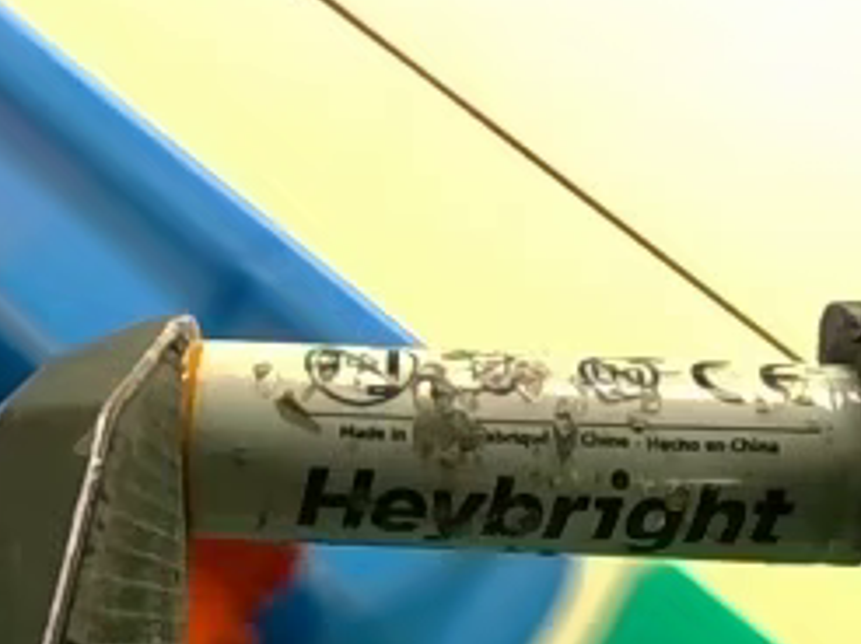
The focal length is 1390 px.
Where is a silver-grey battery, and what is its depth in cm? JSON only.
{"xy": [519, 456], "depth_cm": 9.4}
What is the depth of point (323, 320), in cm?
18.7
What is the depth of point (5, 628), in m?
0.07
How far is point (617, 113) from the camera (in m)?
0.32
